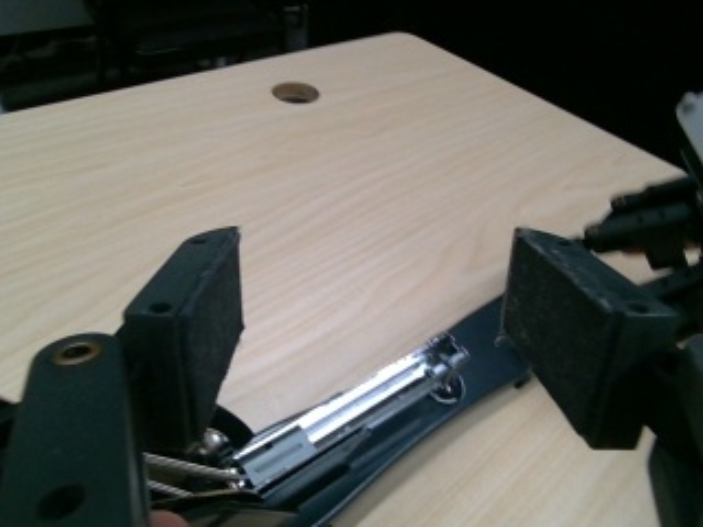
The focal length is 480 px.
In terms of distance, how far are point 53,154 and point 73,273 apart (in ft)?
0.450

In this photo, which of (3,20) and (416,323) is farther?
(3,20)

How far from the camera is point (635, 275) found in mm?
354

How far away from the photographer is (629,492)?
0.781 ft

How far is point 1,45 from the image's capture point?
1.538 m

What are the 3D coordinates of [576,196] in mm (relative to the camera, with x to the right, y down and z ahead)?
(197, -59, 420)

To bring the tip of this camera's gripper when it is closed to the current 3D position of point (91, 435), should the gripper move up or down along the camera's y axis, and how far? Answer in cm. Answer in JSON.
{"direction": "down", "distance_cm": 1.9}

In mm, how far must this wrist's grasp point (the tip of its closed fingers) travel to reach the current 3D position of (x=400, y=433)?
144

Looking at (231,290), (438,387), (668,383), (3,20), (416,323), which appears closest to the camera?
(668,383)

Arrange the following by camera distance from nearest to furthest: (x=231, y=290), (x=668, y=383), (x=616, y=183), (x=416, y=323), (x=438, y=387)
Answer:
1. (x=668, y=383)
2. (x=231, y=290)
3. (x=438, y=387)
4. (x=416, y=323)
5. (x=616, y=183)

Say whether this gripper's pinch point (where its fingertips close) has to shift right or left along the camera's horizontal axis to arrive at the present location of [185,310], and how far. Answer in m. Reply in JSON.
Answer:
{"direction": "left", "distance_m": 0.034}

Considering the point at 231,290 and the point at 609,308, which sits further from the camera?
the point at 231,290

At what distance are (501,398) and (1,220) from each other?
1.115 feet

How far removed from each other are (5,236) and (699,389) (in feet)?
1.199

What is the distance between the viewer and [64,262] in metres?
0.296

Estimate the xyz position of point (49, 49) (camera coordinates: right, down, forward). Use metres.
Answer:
(-1.137, -0.806, 1.758)

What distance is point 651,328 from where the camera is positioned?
0.071 m

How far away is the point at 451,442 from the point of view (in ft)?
0.803

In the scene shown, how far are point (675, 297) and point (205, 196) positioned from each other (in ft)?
0.987

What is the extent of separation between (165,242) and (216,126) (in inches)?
6.14

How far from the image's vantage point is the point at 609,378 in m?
0.075

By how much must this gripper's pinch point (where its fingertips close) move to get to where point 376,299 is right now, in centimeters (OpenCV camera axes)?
(0.8, 2.1, 19.5)

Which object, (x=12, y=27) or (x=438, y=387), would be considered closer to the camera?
(x=438, y=387)

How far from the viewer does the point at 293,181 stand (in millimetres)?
385

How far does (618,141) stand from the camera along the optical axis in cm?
50.3

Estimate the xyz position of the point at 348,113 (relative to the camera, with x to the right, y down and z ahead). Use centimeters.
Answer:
(-0.4, -15.0, 47.6)

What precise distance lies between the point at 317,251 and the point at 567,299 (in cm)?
25.6
